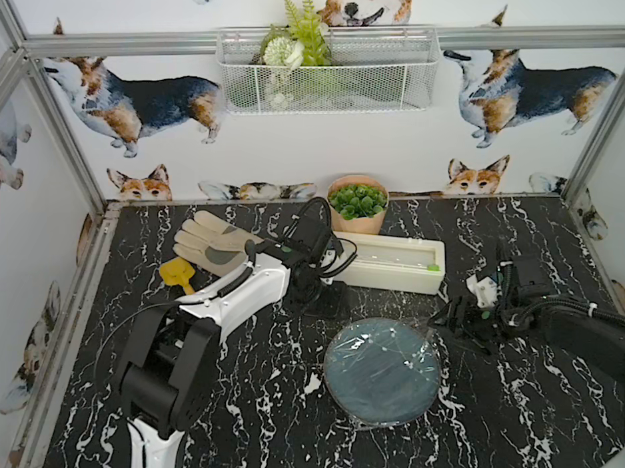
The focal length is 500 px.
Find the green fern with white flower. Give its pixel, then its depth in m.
(300, 40), 0.834 m
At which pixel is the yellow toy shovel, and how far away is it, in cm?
(176, 271), 108.9 cm
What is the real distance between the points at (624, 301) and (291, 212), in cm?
77.9
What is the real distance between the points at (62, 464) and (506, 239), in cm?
101.0
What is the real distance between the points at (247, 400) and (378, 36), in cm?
71.5
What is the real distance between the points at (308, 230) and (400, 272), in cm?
30.5
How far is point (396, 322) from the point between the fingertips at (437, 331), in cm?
8.4
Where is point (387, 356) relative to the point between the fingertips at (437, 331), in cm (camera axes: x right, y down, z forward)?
-9.1, 5.2, 1.8
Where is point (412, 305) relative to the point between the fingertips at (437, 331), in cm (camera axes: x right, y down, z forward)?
-2.5, -3.4, 11.0
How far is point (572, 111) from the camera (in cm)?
110.2
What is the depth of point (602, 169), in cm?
116.9
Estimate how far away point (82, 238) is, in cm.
121.1
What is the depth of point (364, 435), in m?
0.874
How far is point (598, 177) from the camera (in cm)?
118.9
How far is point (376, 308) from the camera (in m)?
1.042
